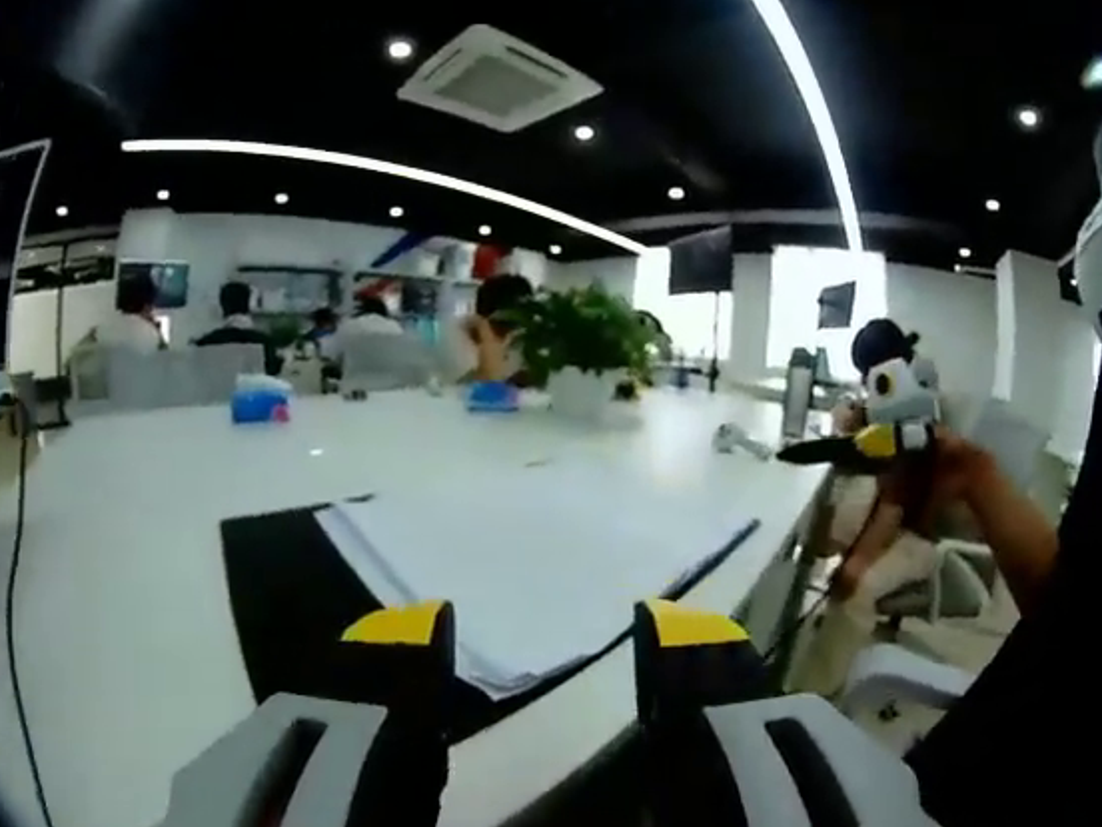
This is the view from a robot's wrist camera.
width check, the potted plant at pixel (581, 338) vs 6 inches: is it wider
Yes.
Depth estimate for the potted plant at pixel (581, 338), please. (Unit: inches) Tell me briefly.
Approximately 33.9 inches.
